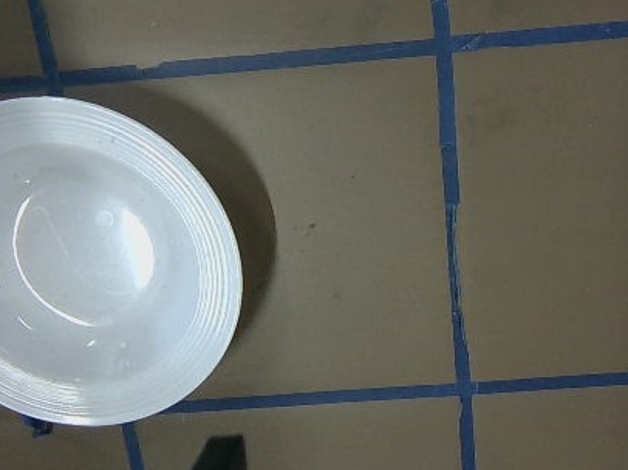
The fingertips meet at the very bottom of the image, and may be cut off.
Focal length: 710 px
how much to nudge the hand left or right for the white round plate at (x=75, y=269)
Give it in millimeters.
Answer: That's 236 mm left.
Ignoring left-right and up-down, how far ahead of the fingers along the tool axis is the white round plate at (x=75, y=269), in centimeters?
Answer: Roughly 31.9 cm.
